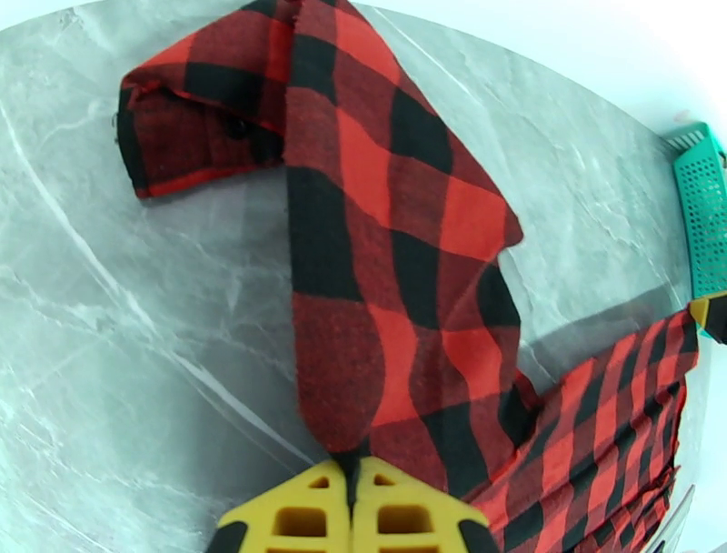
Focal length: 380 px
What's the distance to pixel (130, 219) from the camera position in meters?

approximately 0.150 meters

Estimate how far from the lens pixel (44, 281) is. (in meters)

approximately 0.131 meters

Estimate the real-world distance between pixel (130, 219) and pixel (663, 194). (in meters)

approximately 0.590 meters

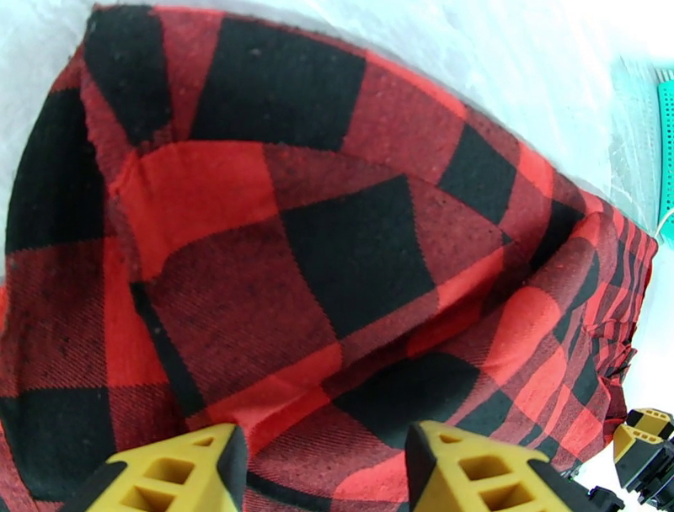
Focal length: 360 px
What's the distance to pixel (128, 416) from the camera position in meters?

approximately 0.076 meters

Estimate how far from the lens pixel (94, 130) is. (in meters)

approximately 0.064 meters

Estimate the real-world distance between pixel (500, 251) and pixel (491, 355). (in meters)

approximately 0.039 meters

